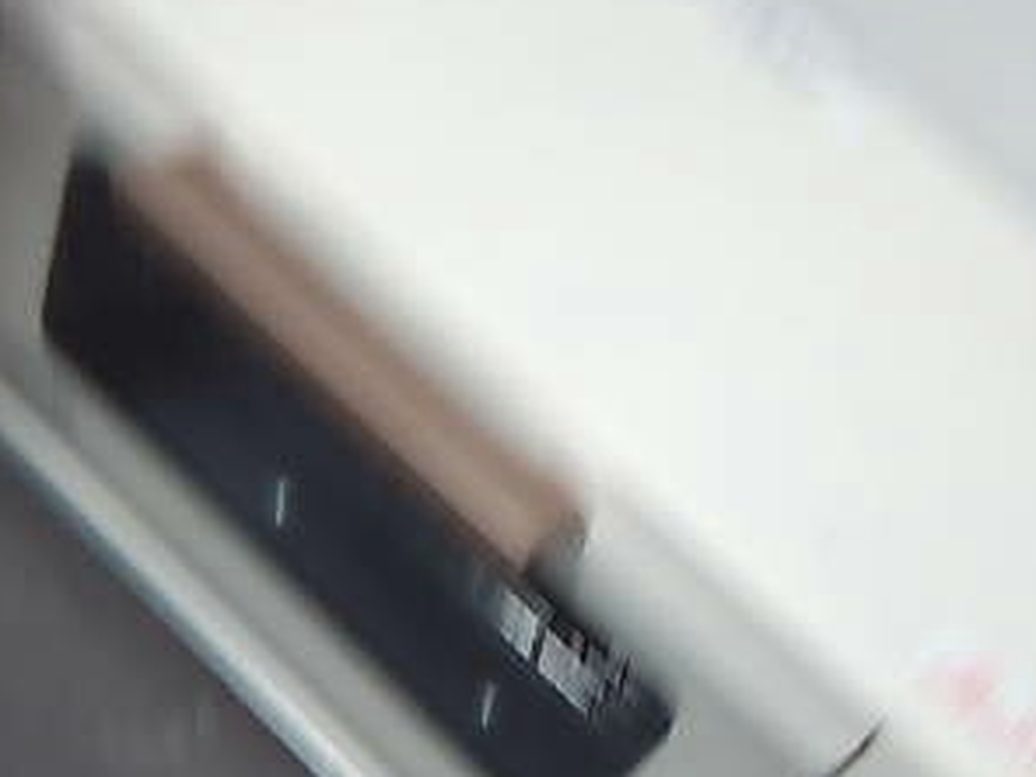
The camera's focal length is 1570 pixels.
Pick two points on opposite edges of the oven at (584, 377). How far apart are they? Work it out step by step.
Physical span ≈ 26.8 cm
Edge pixels: (284, 736), (846, 65)
Span in the image = √((846 − 284)² + (736 − 65)²) = 875 px
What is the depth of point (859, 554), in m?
0.361
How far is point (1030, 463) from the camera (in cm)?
40.7
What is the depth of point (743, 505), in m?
0.355
